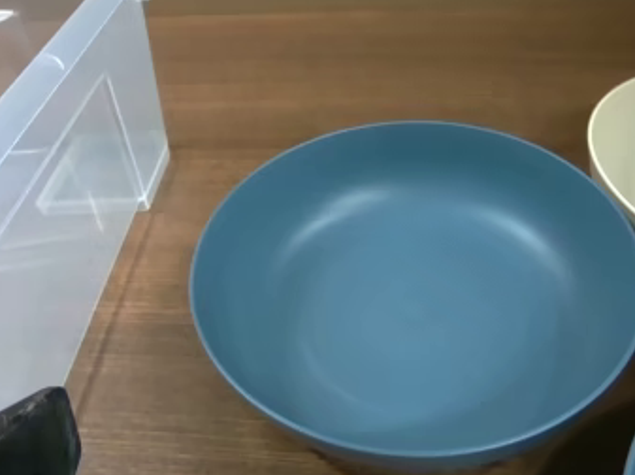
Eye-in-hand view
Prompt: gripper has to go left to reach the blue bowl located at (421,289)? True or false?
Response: false

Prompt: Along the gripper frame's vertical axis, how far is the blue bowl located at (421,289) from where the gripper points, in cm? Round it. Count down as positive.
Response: 10

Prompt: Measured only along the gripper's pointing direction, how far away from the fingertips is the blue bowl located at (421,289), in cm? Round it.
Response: 19

